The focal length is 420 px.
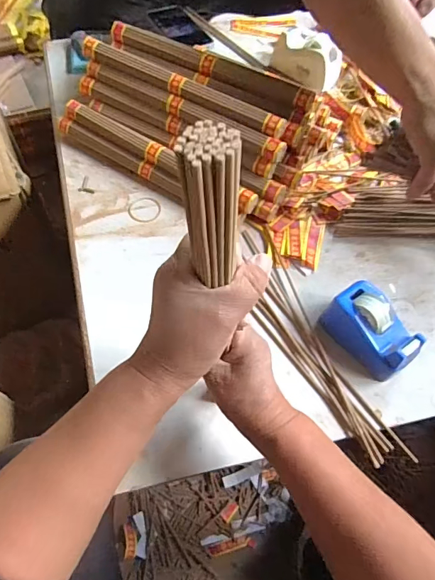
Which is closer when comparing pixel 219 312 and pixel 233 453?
pixel 219 312

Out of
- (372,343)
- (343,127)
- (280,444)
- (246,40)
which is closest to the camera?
(280,444)

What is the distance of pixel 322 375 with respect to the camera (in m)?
0.467

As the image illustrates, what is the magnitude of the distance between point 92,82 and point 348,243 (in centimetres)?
43.2

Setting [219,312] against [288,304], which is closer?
[219,312]

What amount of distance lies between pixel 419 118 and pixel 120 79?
1.305ft

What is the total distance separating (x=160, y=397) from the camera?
0.268 m

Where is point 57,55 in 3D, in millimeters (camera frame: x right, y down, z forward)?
(-289, -416, 755)

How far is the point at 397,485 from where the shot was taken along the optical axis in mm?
827

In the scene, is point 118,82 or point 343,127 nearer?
point 118,82

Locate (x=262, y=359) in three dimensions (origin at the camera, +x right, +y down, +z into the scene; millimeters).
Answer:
(35, 56, 335)

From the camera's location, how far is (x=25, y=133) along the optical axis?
1.140 metres

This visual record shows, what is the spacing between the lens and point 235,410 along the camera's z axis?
334 mm

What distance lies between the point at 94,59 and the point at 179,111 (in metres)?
0.157

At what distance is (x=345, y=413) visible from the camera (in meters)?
0.444

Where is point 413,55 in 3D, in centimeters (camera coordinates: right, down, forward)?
(20.6, -24.7, 48.7)

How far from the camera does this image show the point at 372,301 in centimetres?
46.7

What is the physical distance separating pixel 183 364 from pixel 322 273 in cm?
32.9

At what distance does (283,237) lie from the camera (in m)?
0.565

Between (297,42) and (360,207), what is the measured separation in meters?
0.339

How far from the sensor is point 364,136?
680 millimetres

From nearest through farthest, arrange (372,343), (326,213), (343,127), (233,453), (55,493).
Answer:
(55,493)
(233,453)
(372,343)
(326,213)
(343,127)

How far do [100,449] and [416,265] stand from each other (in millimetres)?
460
